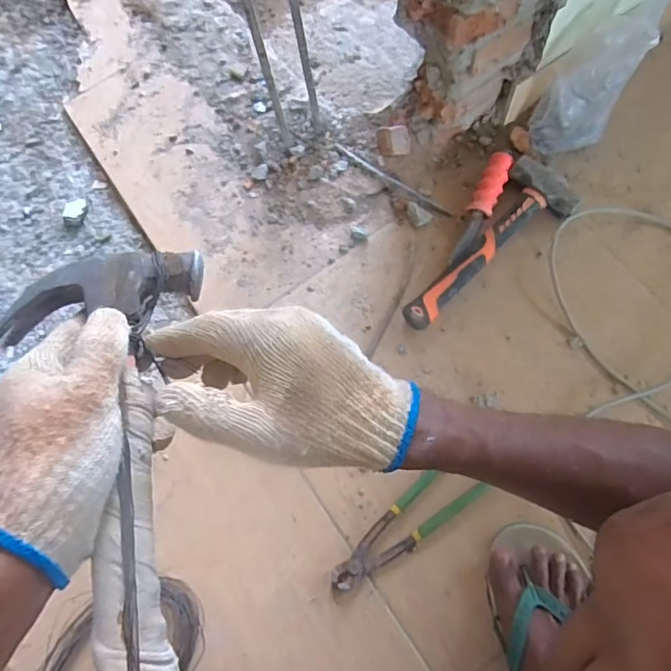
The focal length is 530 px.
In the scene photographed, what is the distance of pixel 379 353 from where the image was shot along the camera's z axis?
667mm

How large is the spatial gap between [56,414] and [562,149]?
684 mm

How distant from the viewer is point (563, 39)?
60.5 cm

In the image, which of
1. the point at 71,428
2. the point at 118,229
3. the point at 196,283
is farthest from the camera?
the point at 118,229

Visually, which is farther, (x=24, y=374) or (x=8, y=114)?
(x=8, y=114)

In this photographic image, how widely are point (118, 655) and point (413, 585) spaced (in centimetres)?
40.1

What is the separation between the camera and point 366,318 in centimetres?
68.3

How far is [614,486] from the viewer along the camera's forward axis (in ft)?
1.016

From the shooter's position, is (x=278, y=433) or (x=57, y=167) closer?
(x=278, y=433)

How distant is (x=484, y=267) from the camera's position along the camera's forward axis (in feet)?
2.247

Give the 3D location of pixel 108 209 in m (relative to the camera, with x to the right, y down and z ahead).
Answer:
(-0.338, -0.187, 0.780)

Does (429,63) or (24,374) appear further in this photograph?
(429,63)

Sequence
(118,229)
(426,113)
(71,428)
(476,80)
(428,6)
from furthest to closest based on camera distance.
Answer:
(118,229), (426,113), (476,80), (428,6), (71,428)

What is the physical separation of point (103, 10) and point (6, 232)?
15.81 inches

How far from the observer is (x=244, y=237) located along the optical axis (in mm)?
735

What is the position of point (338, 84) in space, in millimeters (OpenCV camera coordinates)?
(5, -397, 832)

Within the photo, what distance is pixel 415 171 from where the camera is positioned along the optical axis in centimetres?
73.6

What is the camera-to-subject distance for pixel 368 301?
27.34 inches

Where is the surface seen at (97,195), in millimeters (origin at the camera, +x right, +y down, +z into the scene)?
(-356, -210, 786)

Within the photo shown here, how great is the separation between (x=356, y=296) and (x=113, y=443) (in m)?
0.456

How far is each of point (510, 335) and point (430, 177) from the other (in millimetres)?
249

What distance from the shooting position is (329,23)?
0.856m

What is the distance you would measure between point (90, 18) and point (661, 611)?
1046 millimetres
